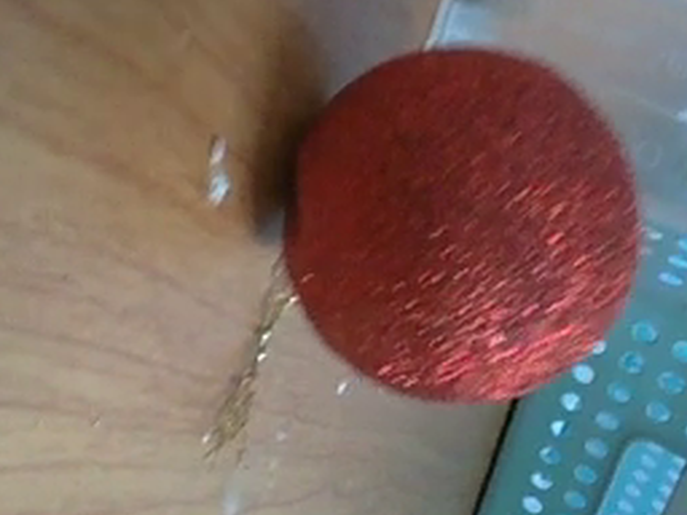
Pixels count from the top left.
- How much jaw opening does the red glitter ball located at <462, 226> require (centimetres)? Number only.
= 4.5
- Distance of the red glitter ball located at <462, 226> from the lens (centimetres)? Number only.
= 12.6
